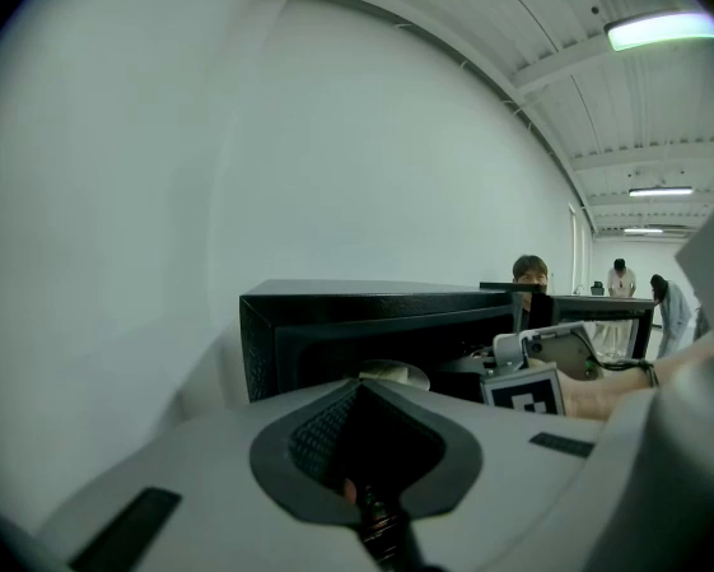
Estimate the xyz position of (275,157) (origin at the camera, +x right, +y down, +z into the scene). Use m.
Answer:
(-0.247, -0.388, 0.493)

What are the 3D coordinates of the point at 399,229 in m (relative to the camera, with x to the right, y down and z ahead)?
(0.153, -0.206, 0.678)

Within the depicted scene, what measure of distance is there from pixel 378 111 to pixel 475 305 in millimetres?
842

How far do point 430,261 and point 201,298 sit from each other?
798 millimetres

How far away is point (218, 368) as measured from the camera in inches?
18.41

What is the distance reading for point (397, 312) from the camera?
153 mm

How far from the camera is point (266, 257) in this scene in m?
0.510

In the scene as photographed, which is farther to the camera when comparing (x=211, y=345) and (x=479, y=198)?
(x=479, y=198)

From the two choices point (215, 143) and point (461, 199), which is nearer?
point (215, 143)

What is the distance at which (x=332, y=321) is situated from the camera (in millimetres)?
132

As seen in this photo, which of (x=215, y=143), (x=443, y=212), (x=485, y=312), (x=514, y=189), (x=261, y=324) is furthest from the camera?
(x=514, y=189)

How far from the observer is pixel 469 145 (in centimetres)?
83.1

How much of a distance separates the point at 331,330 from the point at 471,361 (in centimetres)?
16.8

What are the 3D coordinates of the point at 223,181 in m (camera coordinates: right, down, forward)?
(-0.377, -0.294, 0.442)

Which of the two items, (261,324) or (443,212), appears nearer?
(261,324)

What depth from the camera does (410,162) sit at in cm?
68.1

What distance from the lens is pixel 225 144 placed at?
1.407 ft

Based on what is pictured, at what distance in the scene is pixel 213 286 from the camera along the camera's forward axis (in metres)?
0.455

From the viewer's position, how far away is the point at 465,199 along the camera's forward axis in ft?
2.688

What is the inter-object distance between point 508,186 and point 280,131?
4.526 ft

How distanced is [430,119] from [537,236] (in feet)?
4.503

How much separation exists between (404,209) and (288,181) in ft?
1.368

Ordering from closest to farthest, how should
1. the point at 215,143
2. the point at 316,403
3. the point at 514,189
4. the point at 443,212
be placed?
the point at 316,403
the point at 215,143
the point at 443,212
the point at 514,189
